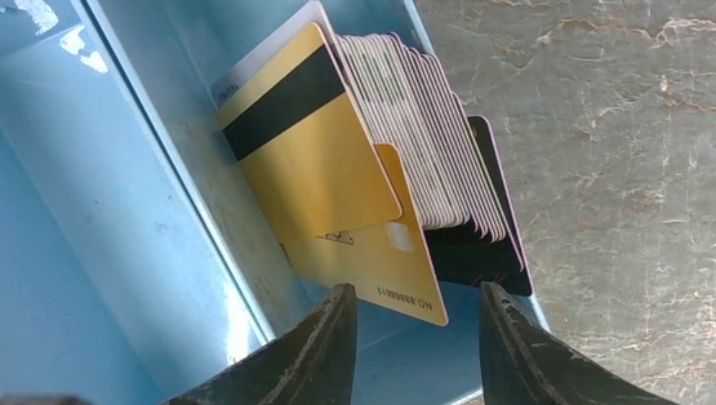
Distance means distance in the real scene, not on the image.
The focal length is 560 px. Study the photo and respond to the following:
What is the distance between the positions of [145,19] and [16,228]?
8.2cm

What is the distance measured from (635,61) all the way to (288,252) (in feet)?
0.512

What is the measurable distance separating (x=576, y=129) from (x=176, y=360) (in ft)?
0.611

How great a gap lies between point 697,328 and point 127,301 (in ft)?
0.790

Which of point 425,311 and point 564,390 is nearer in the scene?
point 564,390

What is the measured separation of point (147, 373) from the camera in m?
0.230

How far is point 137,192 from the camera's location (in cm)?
22.2

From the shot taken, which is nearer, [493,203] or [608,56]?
[493,203]

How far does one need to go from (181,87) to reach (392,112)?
0.248 ft

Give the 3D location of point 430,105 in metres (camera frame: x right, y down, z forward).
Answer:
(0.019, -0.025, 0.144)

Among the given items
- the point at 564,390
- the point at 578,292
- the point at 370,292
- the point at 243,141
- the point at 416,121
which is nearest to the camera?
the point at 564,390

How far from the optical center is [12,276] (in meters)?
0.185

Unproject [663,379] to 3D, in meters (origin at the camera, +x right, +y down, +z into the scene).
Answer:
(0.138, 0.080, 0.233)

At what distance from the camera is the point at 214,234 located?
153 mm

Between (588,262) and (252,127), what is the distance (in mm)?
146

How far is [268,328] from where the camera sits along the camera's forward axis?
6.10 inches

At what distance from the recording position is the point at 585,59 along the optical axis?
21.6 centimetres

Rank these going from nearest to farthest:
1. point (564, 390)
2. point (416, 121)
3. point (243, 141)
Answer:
1. point (564, 390)
2. point (416, 121)
3. point (243, 141)

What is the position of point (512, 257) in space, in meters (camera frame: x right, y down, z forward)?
(0.044, 0.016, 0.154)

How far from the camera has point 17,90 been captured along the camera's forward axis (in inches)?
8.53

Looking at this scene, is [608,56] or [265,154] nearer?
[265,154]

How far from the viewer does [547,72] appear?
8.54 inches

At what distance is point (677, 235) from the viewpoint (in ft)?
0.736
